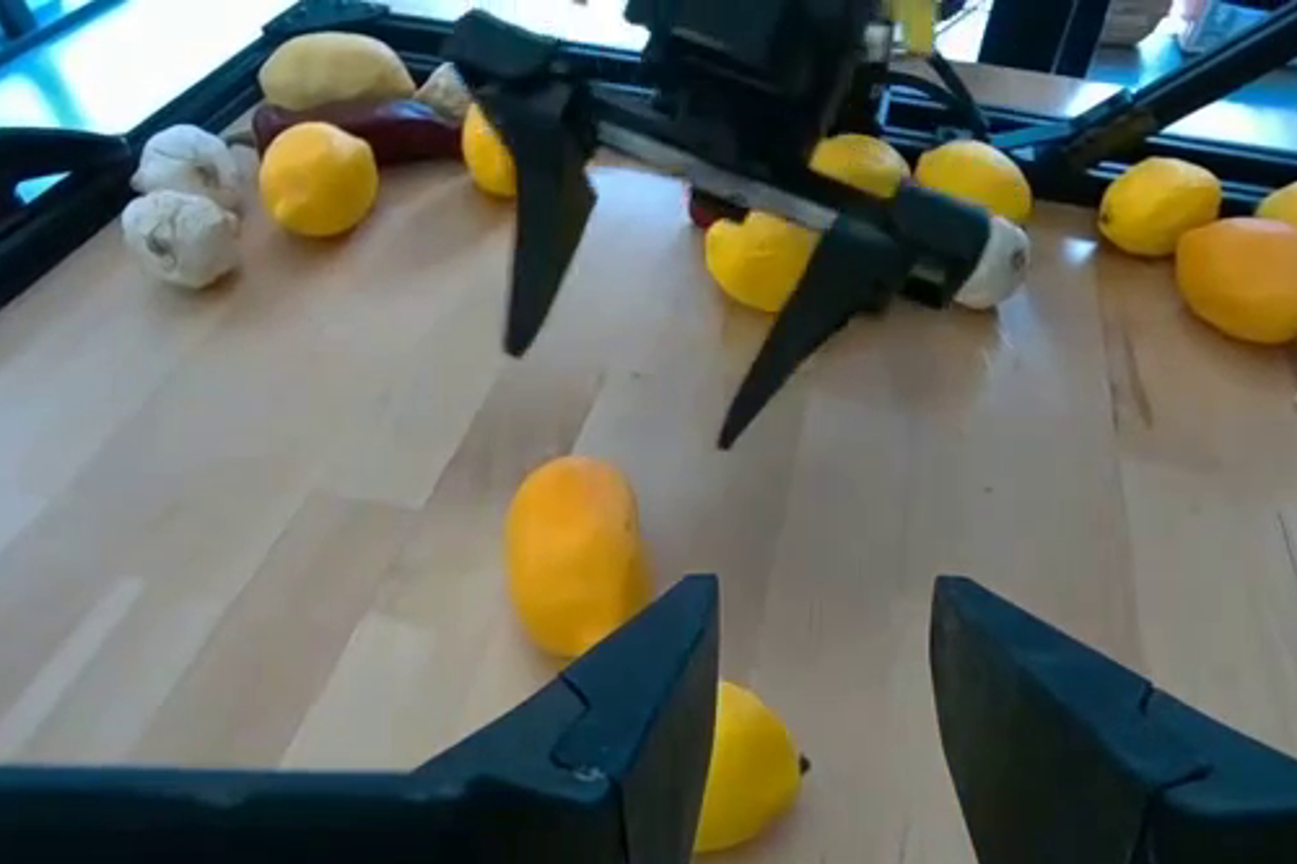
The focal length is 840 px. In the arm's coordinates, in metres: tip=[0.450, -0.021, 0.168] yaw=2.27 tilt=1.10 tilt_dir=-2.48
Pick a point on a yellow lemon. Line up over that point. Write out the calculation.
Yellow lemon: pixel (317, 172)
Going straight down, the gripper lands: below the picture
Offset right in the picture ~ -0.209 m
Offset up in the picture ~ 0.337 m
Picture right, in the arm's axes = (cos(yaw), sin(yaw)) = (cos(2.27), sin(2.27)) = (-0.644, 0.765)
Picture up, in the arm's axes = (-sin(yaw), cos(yaw)) = (-0.765, -0.644)
Move = offset right * picture right + offset up * picture up = -0.209 * (-0.644, 0.765) + 0.337 * (-0.765, -0.644) = (-0.123, -0.377) m
Target = tip + move = (0.450, -0.021) + (-0.123, -0.377) = (0.327, -0.398) m
Length of the move = sqrt((-0.123)**2 + (-0.377)**2) = 0.397 m
Lined up to begin with (within 0.02 m)? 0.397 >= 0.02, so no
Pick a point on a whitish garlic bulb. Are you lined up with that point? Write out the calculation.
Whitish garlic bulb: pixel (180, 224)
Going straight down, the gripper lands: below the picture
Offset right in the picture ~ -0.257 m
Offset up in the picture ~ 0.287 m
Picture right, in the arm's axes = (cos(yaw), sin(yaw)) = (cos(2.27), sin(2.27)) = (-0.644, 0.765)
Picture up, in the arm's axes = (-sin(yaw), cos(yaw)) = (-0.765, -0.644)
Move = offset right * picture right + offset up * picture up = -0.257 * (-0.644, 0.765) + 0.287 * (-0.765, -0.644) = (-0.054, -0.381) m
Target = tip + move = (0.450, -0.021) + (-0.054, -0.381) = (0.396, -0.402) m
Length of the move = sqrt((-0.054)**2 + (-0.381)**2) = 0.385 m
Lined up (within 0.02 m)? 0.385 >= 0.02, so no
